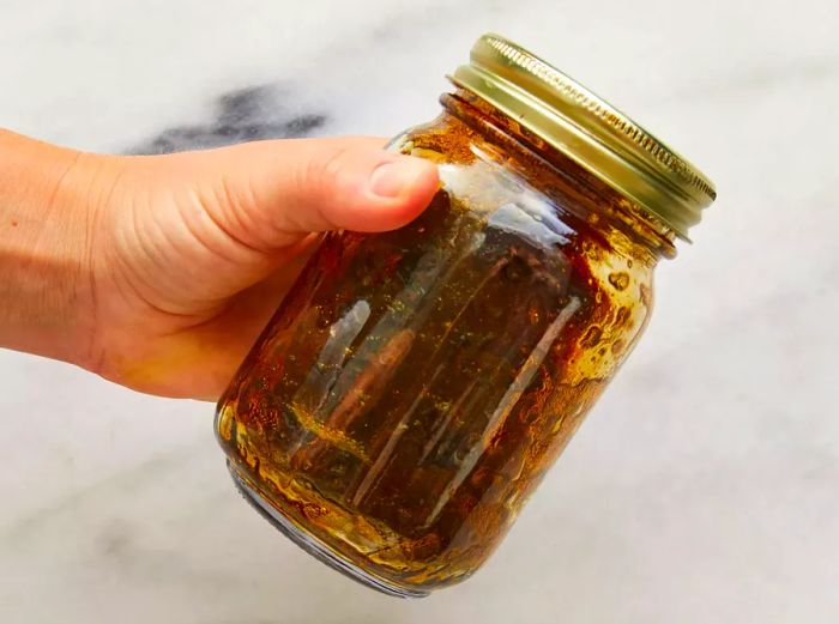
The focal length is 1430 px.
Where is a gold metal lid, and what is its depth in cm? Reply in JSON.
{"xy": [586, 132], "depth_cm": 34.1}
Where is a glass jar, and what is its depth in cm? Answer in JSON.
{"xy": [460, 332], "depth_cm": 34.9}
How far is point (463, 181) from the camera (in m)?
0.35
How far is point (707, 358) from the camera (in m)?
0.48
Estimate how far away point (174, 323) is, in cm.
43.3
